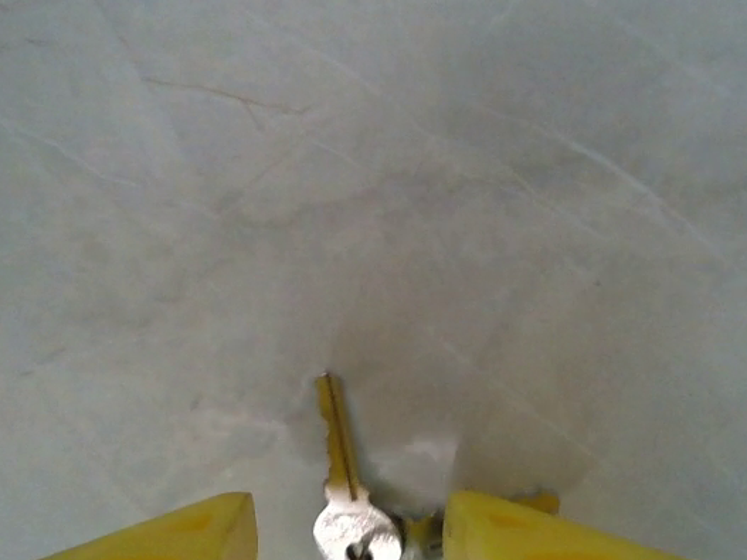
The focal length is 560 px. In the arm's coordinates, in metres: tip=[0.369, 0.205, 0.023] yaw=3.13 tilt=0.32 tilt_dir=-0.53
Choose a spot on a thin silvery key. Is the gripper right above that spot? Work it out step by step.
Thin silvery key: at (356, 529)
Where the gripper would land: (359, 493)
Offset right in the picture ≈ 0.000 m
Offset up in the picture ≈ -0.008 m
Picture right, in the arm's axes = (cos(yaw), sin(yaw)) = (cos(3.13), sin(3.13)) = (-1.000, 0.012)
Picture up, in the arm's axes = (-sin(yaw), cos(yaw)) = (-0.012, -1.000)
Move = offset right × picture right + offset up × picture up = 0.000 × (-1.000, 0.012) + (-0.008) × (-0.012, -1.000) = (0.000, 0.008) m
New position = tip + move = (0.369, 0.205) + (0.000, 0.008) = (0.369, 0.213) m
Distance to move = √(0.000² + 0.008²) = 0.008 m
Lined up (within 0.02 m)? 0.008 < 0.02, so yes
